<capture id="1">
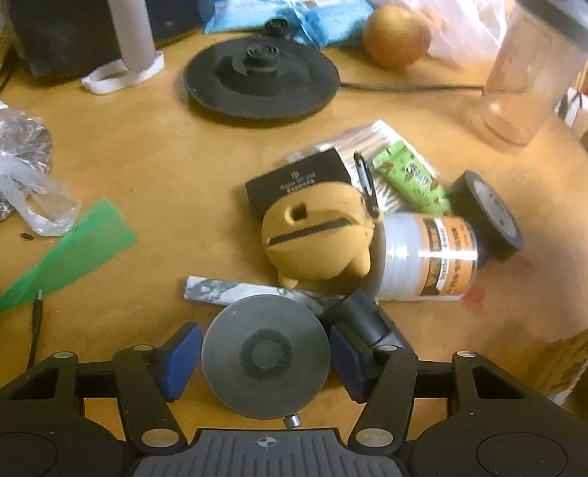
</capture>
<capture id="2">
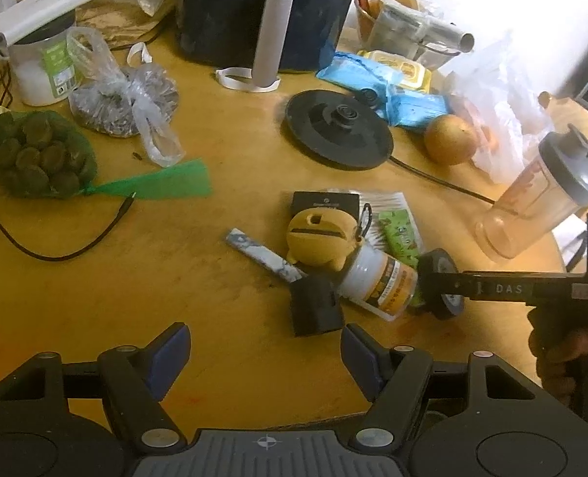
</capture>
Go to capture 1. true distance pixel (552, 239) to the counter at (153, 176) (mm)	333
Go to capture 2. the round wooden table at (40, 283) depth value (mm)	249
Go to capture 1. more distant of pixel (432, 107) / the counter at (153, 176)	pixel (432, 107)
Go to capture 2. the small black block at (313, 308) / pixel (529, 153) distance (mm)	412
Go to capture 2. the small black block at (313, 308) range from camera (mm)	266
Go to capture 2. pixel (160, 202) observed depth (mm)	323
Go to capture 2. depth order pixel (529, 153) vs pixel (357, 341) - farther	pixel (529, 153)
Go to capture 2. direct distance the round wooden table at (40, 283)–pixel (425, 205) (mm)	414
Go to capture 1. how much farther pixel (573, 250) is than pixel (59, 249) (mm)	47
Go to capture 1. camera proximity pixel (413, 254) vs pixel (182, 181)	pixel (413, 254)
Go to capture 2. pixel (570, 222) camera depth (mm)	576
